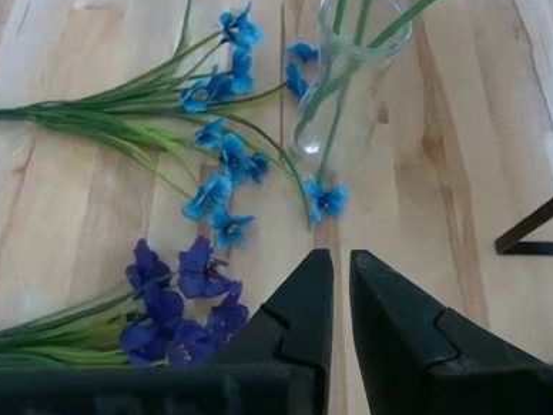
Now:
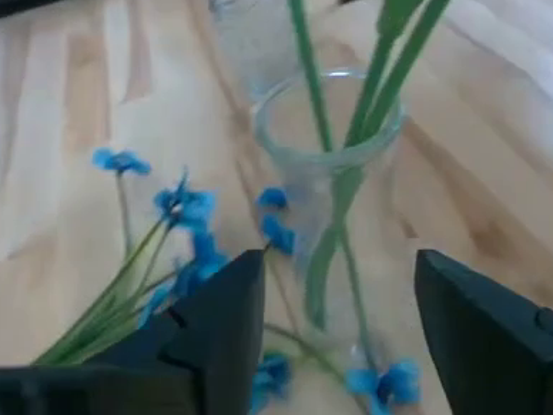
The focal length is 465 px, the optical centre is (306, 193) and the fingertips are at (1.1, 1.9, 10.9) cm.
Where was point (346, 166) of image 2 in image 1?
[361, 57]
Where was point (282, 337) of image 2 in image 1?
[270, 144]
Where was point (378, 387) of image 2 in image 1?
[321, 197]
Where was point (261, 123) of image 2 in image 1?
[325, 6]
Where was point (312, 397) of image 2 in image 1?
[276, 189]
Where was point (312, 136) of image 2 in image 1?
[352, 29]
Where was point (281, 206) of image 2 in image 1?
[305, 59]
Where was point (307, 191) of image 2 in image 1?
[329, 60]
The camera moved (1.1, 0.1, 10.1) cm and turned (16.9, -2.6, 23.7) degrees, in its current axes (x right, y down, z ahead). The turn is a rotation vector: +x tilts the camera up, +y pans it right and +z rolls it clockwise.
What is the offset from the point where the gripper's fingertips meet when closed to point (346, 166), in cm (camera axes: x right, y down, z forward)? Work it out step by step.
Same point in image 1: (361, 57)
Lens distortion: small
Without the rotation = (361, 57) rotated by (-16.9, 2.6, -23.7) degrees = (349, 180)
Disparity in y = 180 - 166 = 14 px
Pixels from centre = 180 - 193 = -13 px
Depth = (focal length · move down - pixels from centre · move ahead) / disparity = (465 · 0.1 - (-13) · 10.1) / 14 = (46.5 - (-131.3)) / 14 = 177.8 / 14 = 12.7 cm
Right of the camera = (x - centre x) · depth / focal length = (346 - 306) · 12.7 / 465 = 1.1 cm
Down from the camera = (y - centre y) · depth / focal length = (166 - 193) · 12.7 / 465 = -0.7 cm
Offset = (right, down, depth) - fingertips = (1.1, -0.7, 12.7) - (1.1, 1.9, 10.9) = (0.0, -2.6, 1.8) cm
Between the fingers? no
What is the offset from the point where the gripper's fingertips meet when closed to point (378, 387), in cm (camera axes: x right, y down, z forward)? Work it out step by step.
Same point in image 1: (321, 197)
Lens distortion: small
Without the rotation = (321, 197) rotated by (-16.9, 2.6, -23.7) degrees = (372, 323)
Disparity in y = 323 - 387 = -64 px
Pixels from centre = 323 - 193 = 130 px
Depth = (focal length · move down - pixels from centre · move ahead) / disparity = (465 · 0.1 - 130 · 10.1) / (-64) = (46.5 - 1313) / (-64) = -1266.5 / (-64) = 19.8 cm
Right of the camera = (x - centre x) · depth / focal length = (378 - 306) · 19.8 / 465 = 3.1 cm
Down from the camera = (y - centre y) · depth / focal length = (387 - 193) · 19.8 / 465 = 8.3 cm
Offset = (right, down, depth) - fingertips = (3.1, 8.3, 19.8) - (1.1, 1.9, 10.9) = (2.0, 6.4, 8.9) cm
Between the fingers? no
